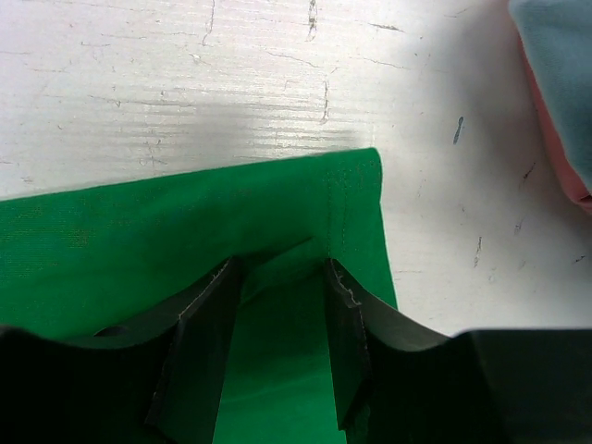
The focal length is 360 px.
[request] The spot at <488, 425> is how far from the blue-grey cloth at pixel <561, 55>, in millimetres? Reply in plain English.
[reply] The distance from the blue-grey cloth at pixel <561, 55> to the spot at <488, 425> is 119 millimetres.
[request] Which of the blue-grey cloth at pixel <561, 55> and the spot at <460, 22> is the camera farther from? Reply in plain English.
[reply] Of the blue-grey cloth at pixel <561, 55> and the spot at <460, 22>, the more distant from the viewpoint is the spot at <460, 22>.
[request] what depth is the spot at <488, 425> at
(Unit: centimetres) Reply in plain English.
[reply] The distance between the lens and the spot at <488, 425> is 3.3 centimetres.
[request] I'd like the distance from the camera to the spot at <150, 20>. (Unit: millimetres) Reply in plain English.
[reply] The spot at <150, 20> appears at a camera distance of 129 millimetres.
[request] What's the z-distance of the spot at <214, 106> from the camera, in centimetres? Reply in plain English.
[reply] The depth of the spot at <214, 106> is 13.9 centimetres.
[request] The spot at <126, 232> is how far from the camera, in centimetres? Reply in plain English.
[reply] The spot at <126, 232> has a depth from the camera of 13.9 centimetres.
